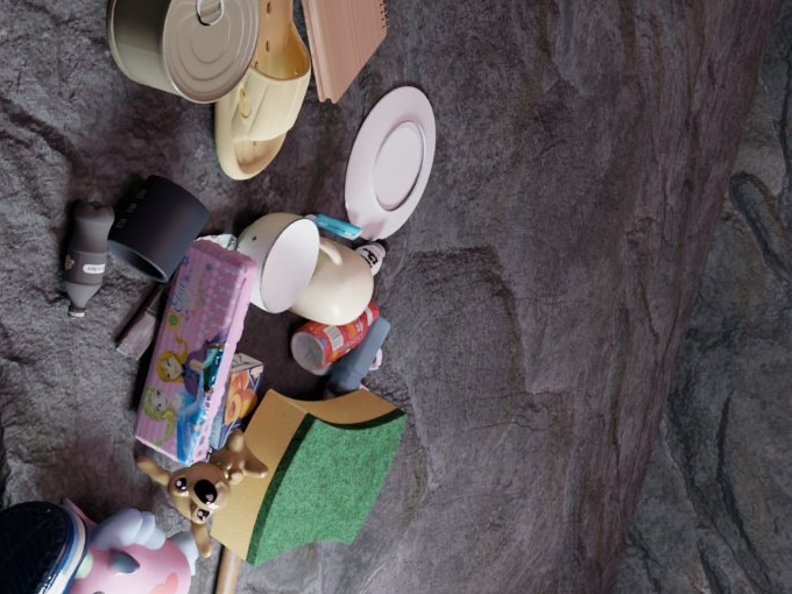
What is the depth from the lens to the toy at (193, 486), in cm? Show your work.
Opposite edges: (138, 455), (209, 556)
Actual size across the line of sight ~ 13.5 cm
Apparent size = sqrt((209 - 138)**2 + (556 - 455)**2) = 123 px
Focal length ~ 1070 px
Distance = focal length * actual size / apparent size = 1070 * 13.5 / 123 = 117.4 cm
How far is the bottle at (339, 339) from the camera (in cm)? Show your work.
Opposite edges: (297, 363), (371, 302)
Actual size across the line of sight ~ 12.4 cm
Apparent size = sqrt((371 - 297)**2 + (363 - 302)**2) = 96 px
Distance = focal length * actual size / apparent size = 1070 * 12.4 / 96 = 138.2 cm
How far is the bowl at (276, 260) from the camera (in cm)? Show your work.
Opposite edges: (278, 212), (278, 313)
Actual size across the line of sight ~ 11.3 cm
Apparent size = 313 - 212 = 101 px
Distance = focal length * actual size / apparent size = 1070 * 11.3 / 101 = 119.7 cm
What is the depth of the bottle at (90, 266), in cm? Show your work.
Opposite edges: (95, 201), (74, 317)
Actual size across the line of sight ~ 10.9 cm
Apparent size = sqrt((95 - 74)**2 + (317 - 201)**2) = 118 px
Distance = focal length * actual size / apparent size = 1070 * 10.9 / 118 = 98.8 cm
